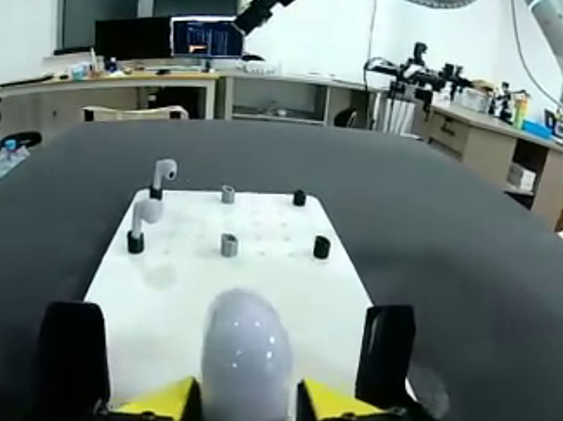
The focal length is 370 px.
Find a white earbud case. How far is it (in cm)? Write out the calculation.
Pixel: (248, 359)
Edge pixels: (201, 378), (290, 384)
Apparent size = sqrt((290 - 201)**2 + (384 - 378)**2) = 89 px
True size ~ 2.2 cm
Distance = focal length * true size / apparent size = 370 * 2.2 / 89 = 9.1 cm
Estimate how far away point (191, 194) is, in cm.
31.3
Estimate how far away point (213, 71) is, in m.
2.107
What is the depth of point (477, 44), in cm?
228.8
